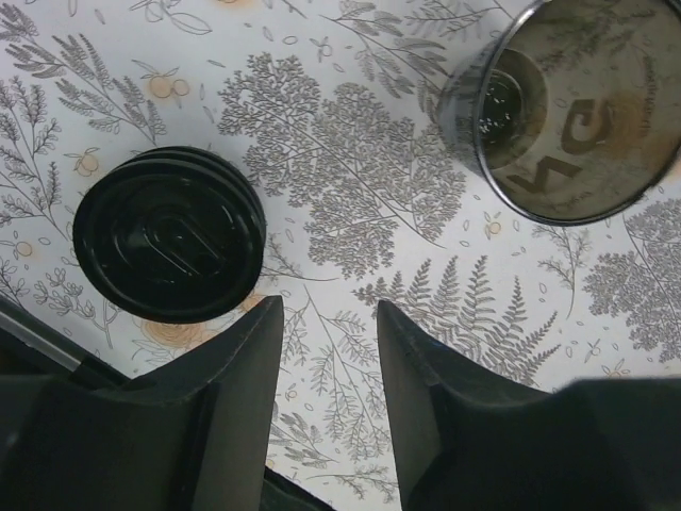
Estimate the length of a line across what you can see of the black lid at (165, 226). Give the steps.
Real size ≈ 9.1 cm
Opposite edges: (124, 164), (223, 313)
Size in pixels = √((223 − 124)² + (313 − 164)²) = 179 px
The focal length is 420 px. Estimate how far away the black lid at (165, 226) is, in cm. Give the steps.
Depth = focal length × real size ÷ size in pixels = 420 × 9.1 ÷ 179 = 21.4 cm
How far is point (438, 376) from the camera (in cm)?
8.0
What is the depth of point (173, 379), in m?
0.077
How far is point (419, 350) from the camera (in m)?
0.095
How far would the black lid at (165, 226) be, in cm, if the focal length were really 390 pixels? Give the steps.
Depth = focal length × real size ÷ size in pixels = 390 × 9.1 ÷ 179 = 19.8 cm
